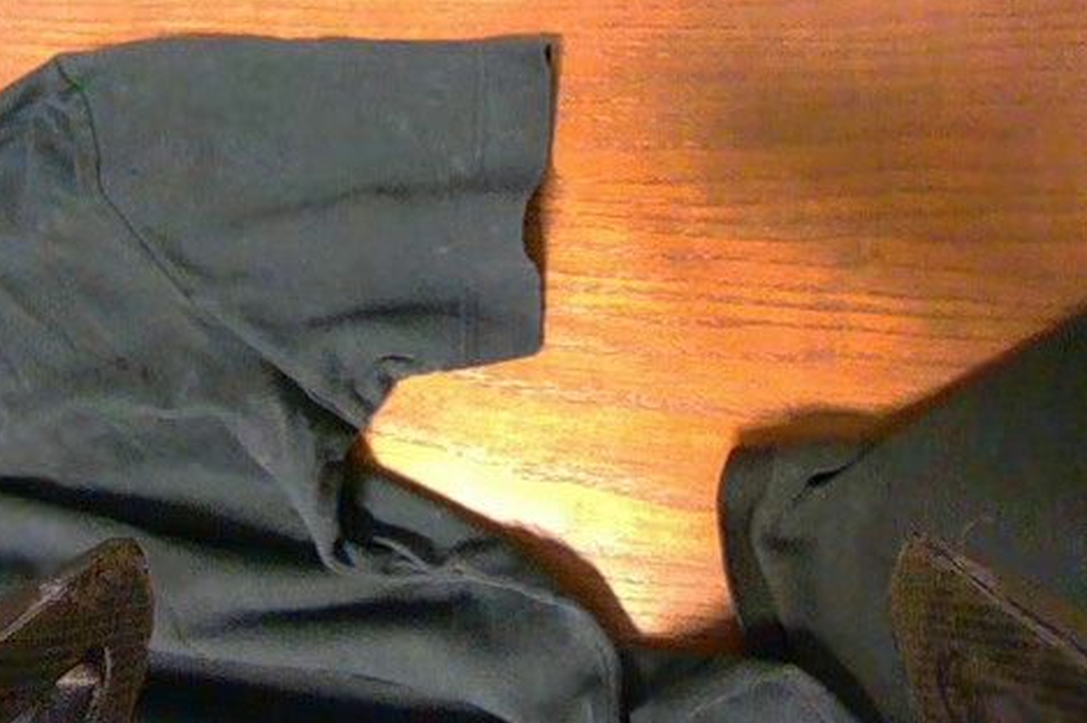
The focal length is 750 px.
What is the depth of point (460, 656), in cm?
24.3
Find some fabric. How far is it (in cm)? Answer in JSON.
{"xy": [193, 242], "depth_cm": 27.4}
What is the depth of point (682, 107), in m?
0.249
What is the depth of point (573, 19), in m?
0.258
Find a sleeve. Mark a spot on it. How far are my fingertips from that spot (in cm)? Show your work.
Where the fingertips would meet: pixel (513, 597), depth ≈ 9.5 cm
Sleeve: pixel (323, 165), depth ≈ 26.8 cm
Forward = object depth - fingertip depth = 26.8 - 9.5 = 17.3 cm
Right of the fingertips ≈ -6.8 cm
Down from the fingertips ≈ -9.0 cm
Straight-line distance = √(forward² + right² + down²) = √(17.3² + (-6.8)² + (-9.0)²) = 20.7 cm
